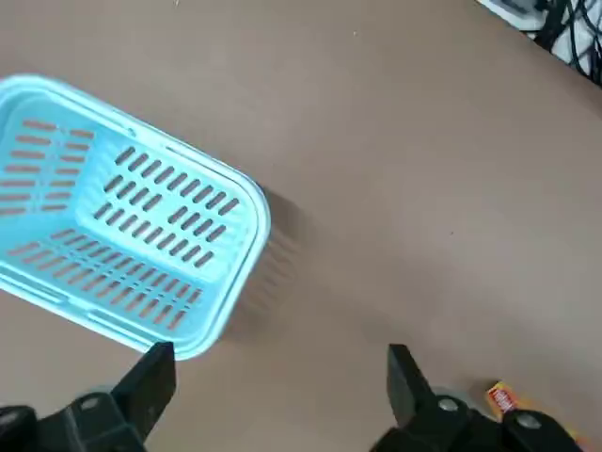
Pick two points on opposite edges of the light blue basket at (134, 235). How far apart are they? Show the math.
Physical size ≈ 23.4 cm
Opposite edges: (59, 314), (150, 126)
Size in pixels = √((150 − 59)² + (314 − 126)²) = 209 px
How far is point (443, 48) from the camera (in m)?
0.530
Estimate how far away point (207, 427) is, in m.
0.636
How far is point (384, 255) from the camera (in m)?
0.584
